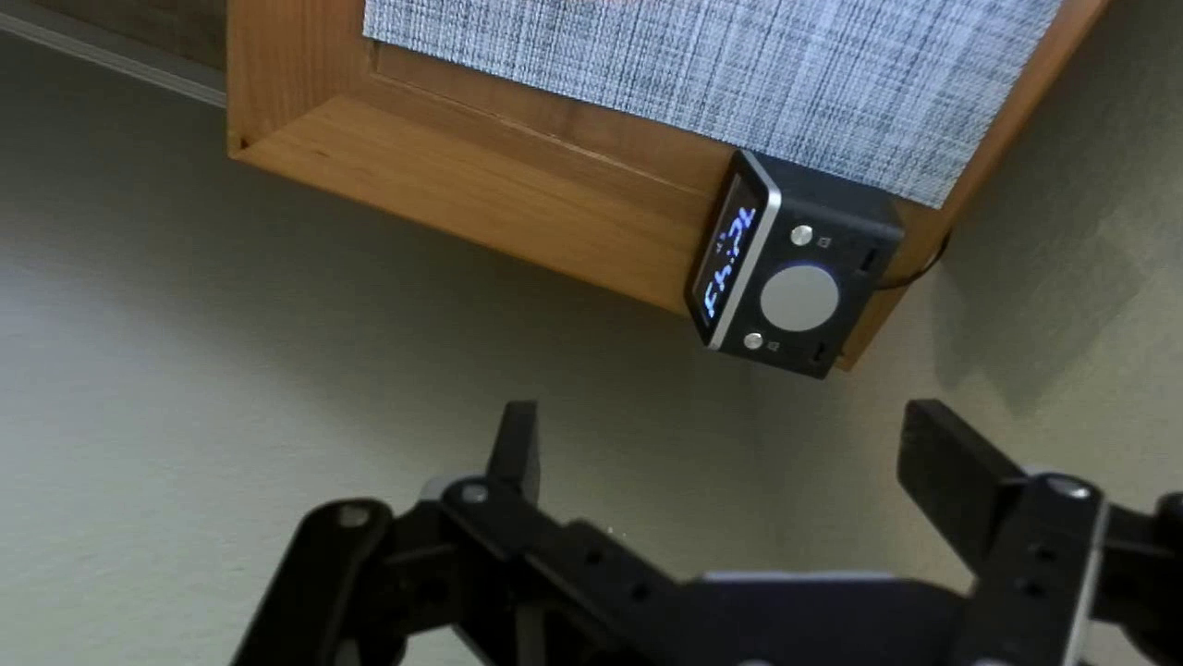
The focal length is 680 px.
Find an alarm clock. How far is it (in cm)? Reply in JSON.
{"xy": [802, 237], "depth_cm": 32.5}
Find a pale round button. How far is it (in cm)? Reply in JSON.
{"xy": [798, 297], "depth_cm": 34.5}
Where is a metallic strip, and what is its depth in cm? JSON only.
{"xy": [758, 167], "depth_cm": 34.2}
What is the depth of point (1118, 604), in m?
0.115
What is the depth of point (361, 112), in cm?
38.5
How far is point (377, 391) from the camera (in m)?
0.611
